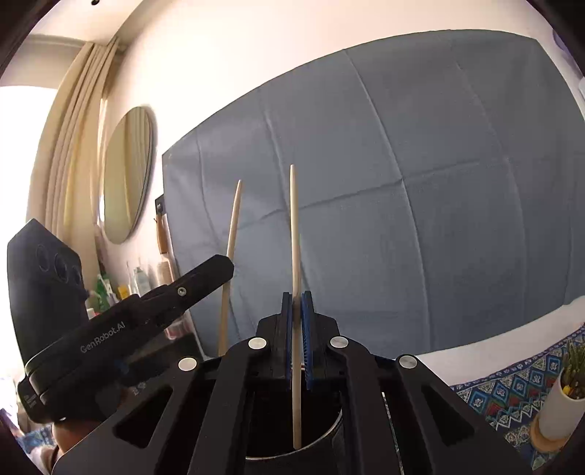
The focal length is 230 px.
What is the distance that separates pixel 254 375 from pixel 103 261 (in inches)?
50.03

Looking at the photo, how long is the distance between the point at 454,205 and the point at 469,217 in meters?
0.032

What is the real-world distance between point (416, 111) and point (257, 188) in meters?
0.334

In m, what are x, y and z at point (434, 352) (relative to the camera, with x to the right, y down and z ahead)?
(0.256, 0.197, 0.310)

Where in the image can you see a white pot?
(563, 398)

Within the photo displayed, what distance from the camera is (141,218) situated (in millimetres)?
648

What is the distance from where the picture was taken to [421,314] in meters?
0.319

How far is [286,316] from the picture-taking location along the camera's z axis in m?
0.100

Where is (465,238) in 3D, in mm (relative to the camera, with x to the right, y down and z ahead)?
(273, -7, 277)

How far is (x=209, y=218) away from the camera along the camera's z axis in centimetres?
49.8

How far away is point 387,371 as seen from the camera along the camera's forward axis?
67 mm

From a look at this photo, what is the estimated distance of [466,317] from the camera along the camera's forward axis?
281mm

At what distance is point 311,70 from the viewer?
0.359 m

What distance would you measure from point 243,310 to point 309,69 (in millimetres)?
540

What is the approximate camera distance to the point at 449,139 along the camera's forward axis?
272mm

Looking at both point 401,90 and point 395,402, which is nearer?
point 395,402

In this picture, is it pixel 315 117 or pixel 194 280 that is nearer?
pixel 194 280

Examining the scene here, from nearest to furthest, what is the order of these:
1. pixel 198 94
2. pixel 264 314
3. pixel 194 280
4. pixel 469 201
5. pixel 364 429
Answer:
pixel 364 429 → pixel 194 280 → pixel 469 201 → pixel 264 314 → pixel 198 94
